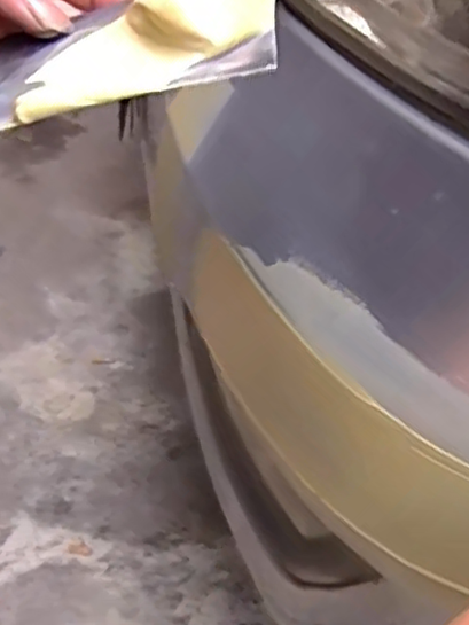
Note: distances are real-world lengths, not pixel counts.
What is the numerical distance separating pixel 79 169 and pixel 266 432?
1.415m

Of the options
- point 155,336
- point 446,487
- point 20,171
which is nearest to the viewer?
point 446,487

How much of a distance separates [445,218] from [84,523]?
2.797ft

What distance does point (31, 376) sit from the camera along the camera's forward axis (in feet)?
4.025

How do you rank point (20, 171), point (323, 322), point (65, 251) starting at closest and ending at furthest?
point (323, 322), point (65, 251), point (20, 171)

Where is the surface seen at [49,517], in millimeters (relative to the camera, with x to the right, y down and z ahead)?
(-267, 296, 1004)

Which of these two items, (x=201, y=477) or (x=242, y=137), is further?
(x=201, y=477)

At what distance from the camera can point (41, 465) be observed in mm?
1083

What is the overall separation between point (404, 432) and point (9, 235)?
1.327m

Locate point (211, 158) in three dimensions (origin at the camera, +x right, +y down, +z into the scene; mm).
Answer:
(-13, -87, 416)

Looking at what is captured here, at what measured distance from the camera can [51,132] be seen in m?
1.735

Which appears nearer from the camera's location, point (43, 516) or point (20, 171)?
point (43, 516)

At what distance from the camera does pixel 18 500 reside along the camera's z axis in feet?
3.375

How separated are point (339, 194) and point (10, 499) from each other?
86.7 cm

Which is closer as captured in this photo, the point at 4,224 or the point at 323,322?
the point at 323,322

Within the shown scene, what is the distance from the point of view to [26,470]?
3.528ft

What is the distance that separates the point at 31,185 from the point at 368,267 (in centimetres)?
142.3

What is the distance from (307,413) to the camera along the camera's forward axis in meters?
0.340

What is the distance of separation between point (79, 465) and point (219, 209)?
77.7cm

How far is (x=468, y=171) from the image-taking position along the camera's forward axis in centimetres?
26.6

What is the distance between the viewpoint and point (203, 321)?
44.2 centimetres

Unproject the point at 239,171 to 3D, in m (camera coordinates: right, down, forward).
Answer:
(0.002, -0.075, 0.391)

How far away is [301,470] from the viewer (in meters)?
0.360
